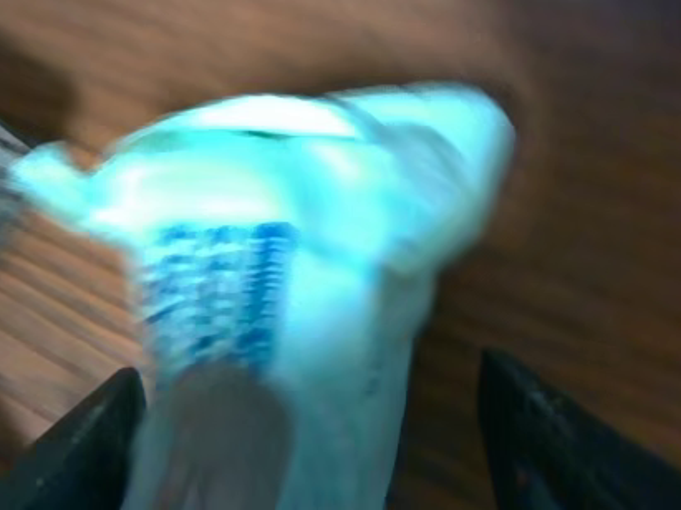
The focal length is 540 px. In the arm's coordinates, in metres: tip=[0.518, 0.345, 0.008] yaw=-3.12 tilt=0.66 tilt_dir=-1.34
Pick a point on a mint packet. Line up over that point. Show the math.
Mint packet: pixel (302, 229)
Going straight down, the gripper lands at: (295, 406)
Offset right in the picture ≈ 0.006 m
Offset up in the picture ≈ 0.027 m
Picture right, in the arm's axes = (cos(yaw), sin(yaw)) = (cos(-3.12), sin(-3.12)) = (-1.000, -0.022)
Picture up, in the arm's axes = (-sin(yaw), cos(yaw)) = (0.022, -1.000)
Move = offset right × picture right + offset up × picture up = 0.006 × (-1.000, -0.022) + 0.027 × (0.022, -1.000) = (-0.005, -0.027) m
Target = tip + move = (0.518, 0.345) + (-0.005, -0.027) = (0.513, 0.318) m
Distance to move = √((-0.005)² + (-0.027)²) = 0.027 m
Lined up already (within 0.02 m)? 0.027 ≥ 0.02, so no
